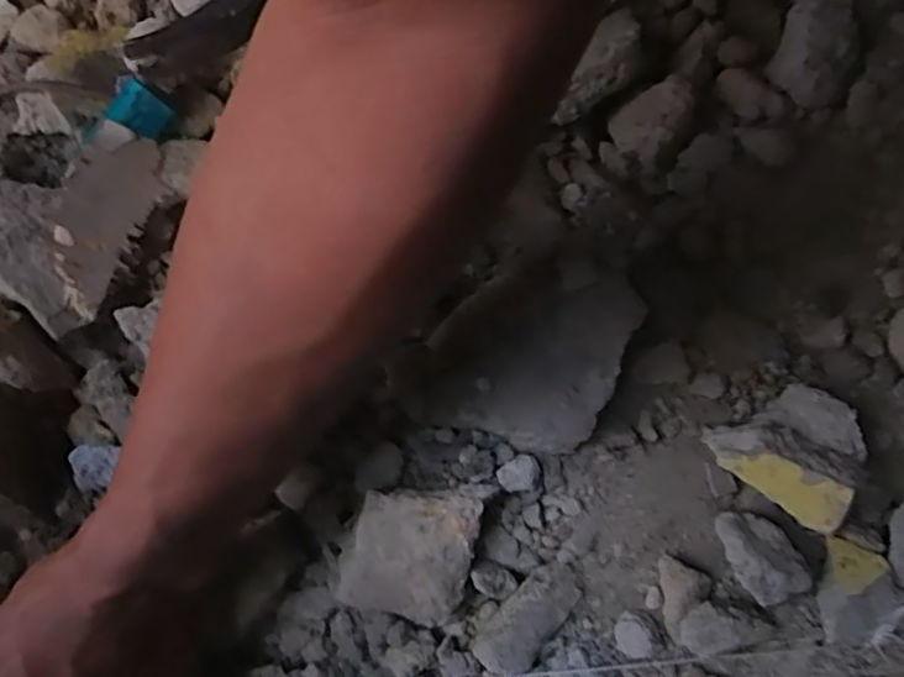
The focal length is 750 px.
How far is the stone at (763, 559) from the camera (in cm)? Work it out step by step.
Opposite edges: (735, 511), (779, 604)
Actual size ≈ 4.4 cm
Apparent size = √((779 − 735)² + (604 − 511)²) = 103 px
Depth = focal length × actual size ÷ apparent size = 750 × 4.4 ÷ 103 = 32.0 cm
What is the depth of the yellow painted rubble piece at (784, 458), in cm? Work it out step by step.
Opposite edges: (705, 431), (838, 529)
Actual size ≈ 7.2 cm
Apparent size = √((838 − 705)² + (529 − 431)²) = 165 px
Depth = focal length × actual size ÷ apparent size = 750 × 7.2 ÷ 165 = 32.7 cm
